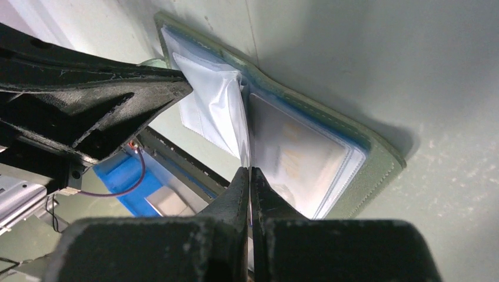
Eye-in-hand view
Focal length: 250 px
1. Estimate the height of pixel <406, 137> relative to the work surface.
0.0 centimeters
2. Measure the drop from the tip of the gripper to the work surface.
2.4 centimeters
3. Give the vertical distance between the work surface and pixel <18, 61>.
7.5 centimeters
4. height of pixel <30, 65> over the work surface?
7.2 centimeters
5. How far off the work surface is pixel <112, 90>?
4.9 centimeters
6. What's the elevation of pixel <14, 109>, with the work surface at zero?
9.2 centimeters
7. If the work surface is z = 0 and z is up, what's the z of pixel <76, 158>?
8.8 centimeters
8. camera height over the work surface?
7.9 centimeters
